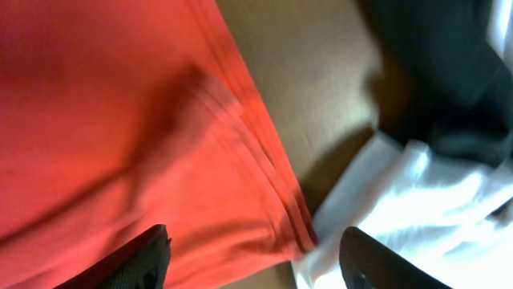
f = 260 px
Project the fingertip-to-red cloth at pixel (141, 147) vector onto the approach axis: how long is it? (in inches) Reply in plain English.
Still 3.7 inches.
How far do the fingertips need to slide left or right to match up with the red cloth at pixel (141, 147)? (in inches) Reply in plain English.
Just about 3.2 inches to the left.
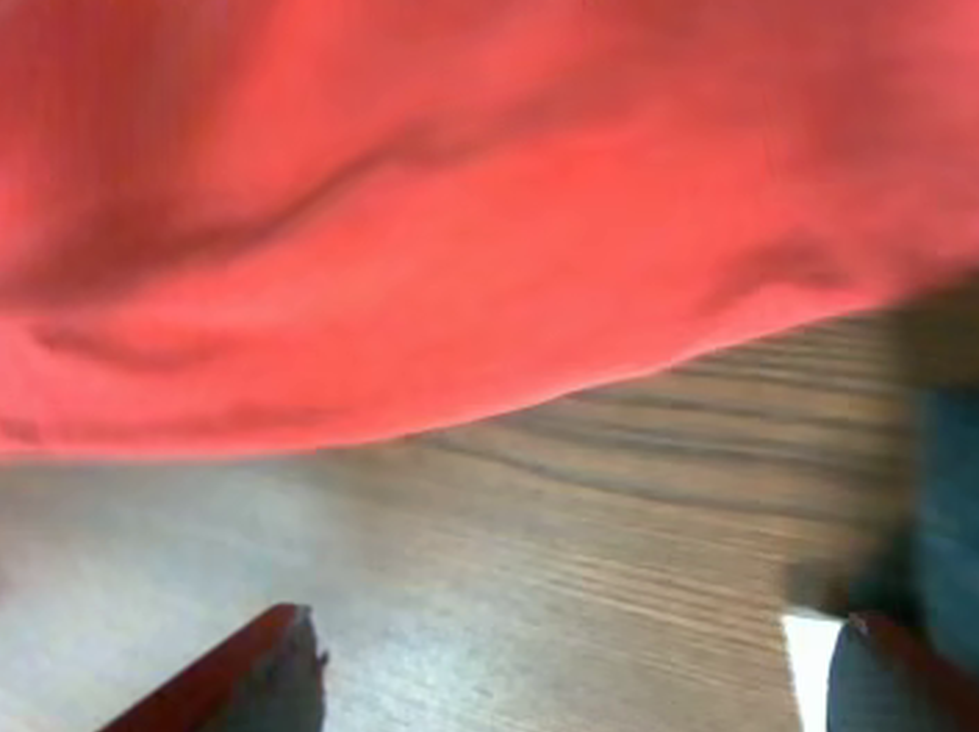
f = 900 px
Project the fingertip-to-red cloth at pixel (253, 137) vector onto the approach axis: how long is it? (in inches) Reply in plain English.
Still 6.4 inches.
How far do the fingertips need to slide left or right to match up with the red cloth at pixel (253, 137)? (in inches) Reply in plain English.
Just about 3.4 inches to the left.
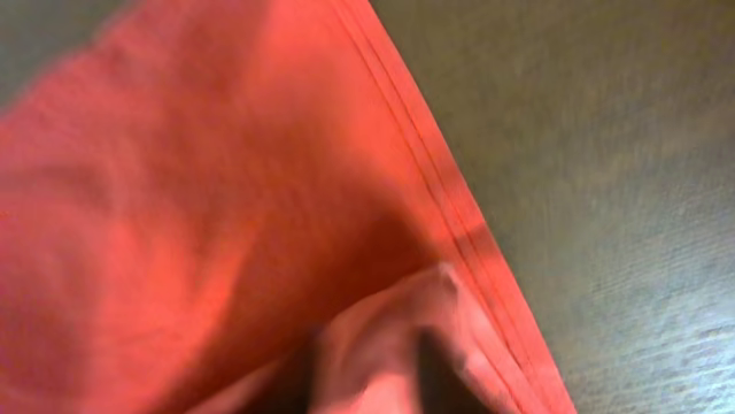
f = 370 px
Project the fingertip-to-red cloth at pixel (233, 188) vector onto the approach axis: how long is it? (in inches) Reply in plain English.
Still 3.9 inches.
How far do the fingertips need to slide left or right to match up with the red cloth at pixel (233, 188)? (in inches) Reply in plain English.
Just about 2.6 inches to the left.
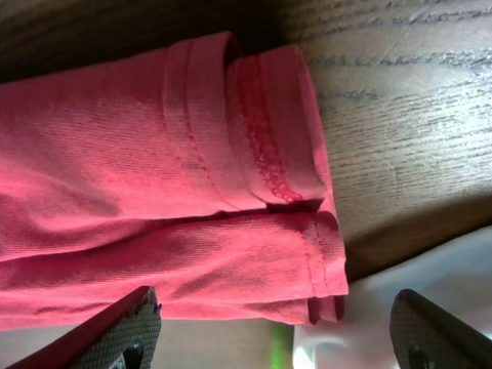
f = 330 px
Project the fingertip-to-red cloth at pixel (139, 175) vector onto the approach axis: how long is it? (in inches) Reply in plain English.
Still 0.4 inches.
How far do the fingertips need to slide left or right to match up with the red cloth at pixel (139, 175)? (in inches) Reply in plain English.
Just about 1.4 inches to the left.
